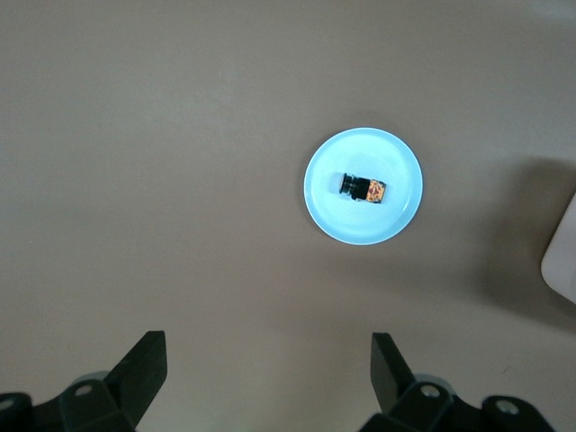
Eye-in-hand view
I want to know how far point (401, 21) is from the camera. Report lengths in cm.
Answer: The camera is 52.3 cm from point (401, 21).
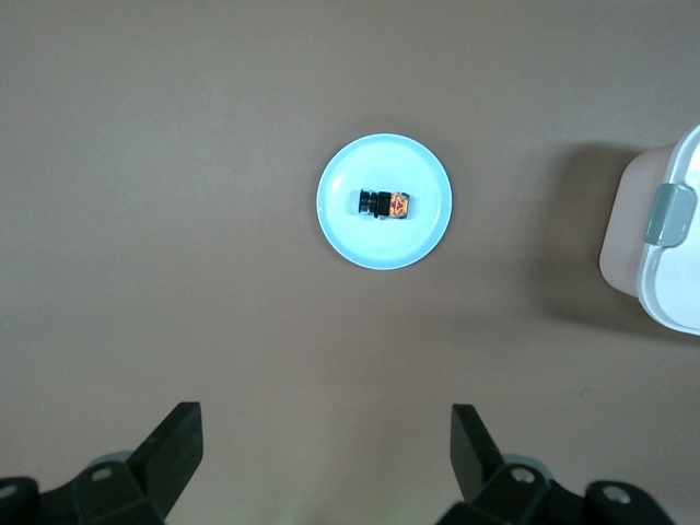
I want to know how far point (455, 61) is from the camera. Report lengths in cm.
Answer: The camera is 57.0 cm from point (455, 61).
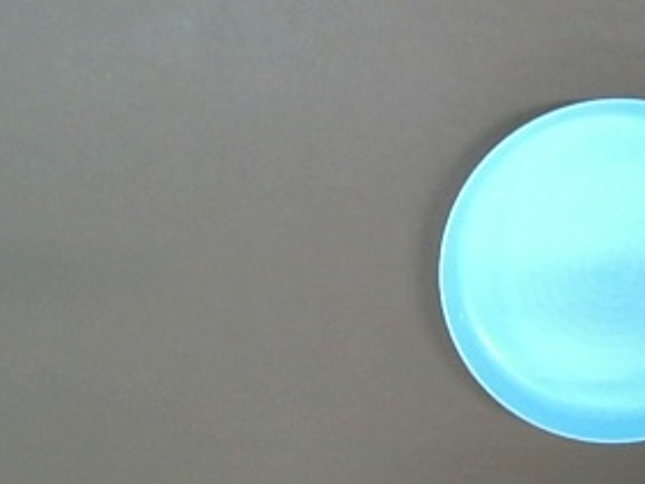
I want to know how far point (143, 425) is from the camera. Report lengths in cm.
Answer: The camera is 53.8 cm from point (143, 425).
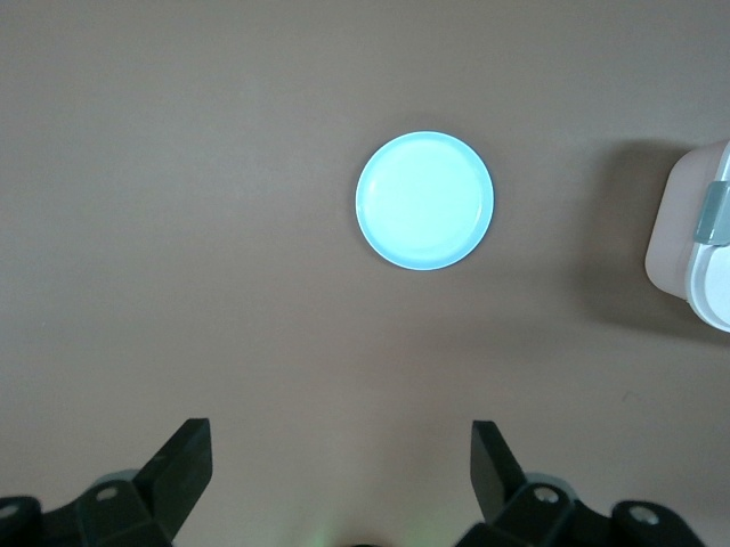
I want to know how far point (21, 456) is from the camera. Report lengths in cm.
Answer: The camera is 70.9 cm from point (21, 456).
